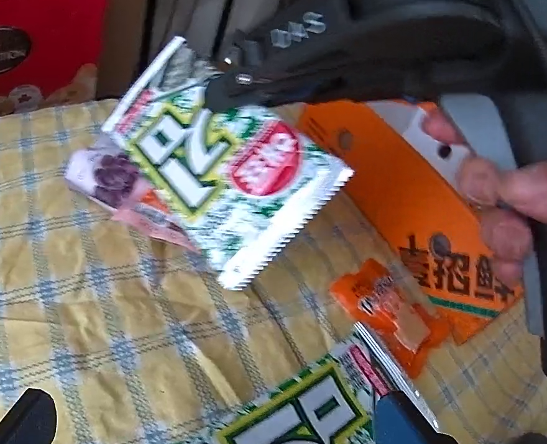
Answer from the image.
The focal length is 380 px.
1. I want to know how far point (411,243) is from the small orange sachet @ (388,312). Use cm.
7.1 cm
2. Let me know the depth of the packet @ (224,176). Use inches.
7.2 in
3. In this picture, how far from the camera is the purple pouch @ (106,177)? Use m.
0.210 m
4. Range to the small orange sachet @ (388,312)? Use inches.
8.9 in
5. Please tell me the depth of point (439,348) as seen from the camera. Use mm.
236 mm
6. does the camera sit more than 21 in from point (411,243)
Nope
